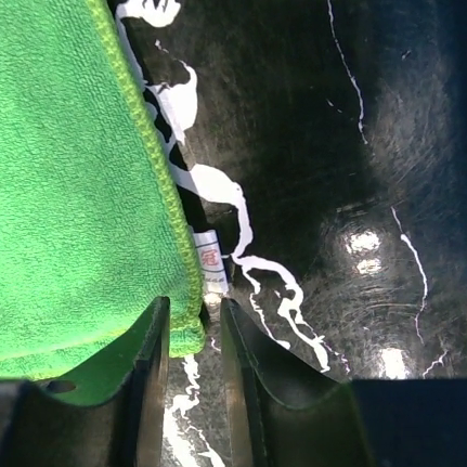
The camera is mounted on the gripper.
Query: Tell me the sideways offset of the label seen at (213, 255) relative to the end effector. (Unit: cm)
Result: Roughly 0.7 centimetres to the right.
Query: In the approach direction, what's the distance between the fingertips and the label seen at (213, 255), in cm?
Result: Something like 1.9 centimetres.
